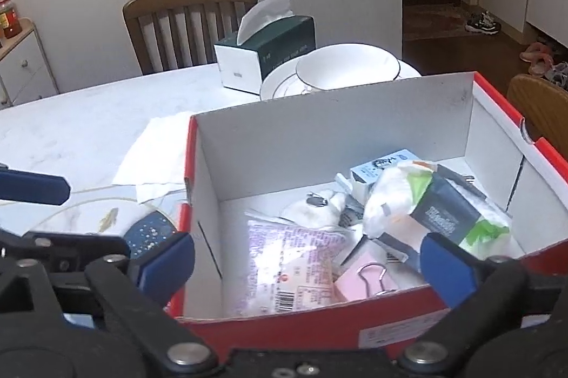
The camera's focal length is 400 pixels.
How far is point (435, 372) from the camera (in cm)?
5.3
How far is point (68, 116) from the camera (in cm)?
60.6
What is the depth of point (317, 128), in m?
0.382
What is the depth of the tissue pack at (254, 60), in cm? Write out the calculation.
Actual span ≈ 16.2 cm
Edges: (220, 72), (315, 40)
Apparent span = √((315 − 220)² + (72 − 40)²) = 100 px
Depth = focal length × actual span / apparent span = 400 × 16.2 / 100 = 64.8 cm
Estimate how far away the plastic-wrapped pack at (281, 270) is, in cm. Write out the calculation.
Actual span ≈ 5.8 cm
Edges: (249, 267), (333, 277)
Apparent span = √((333 − 249)² + (277 − 267)²) = 85 px
Depth = focal length × actual span / apparent span = 400 × 5.8 / 85 = 27.3 cm
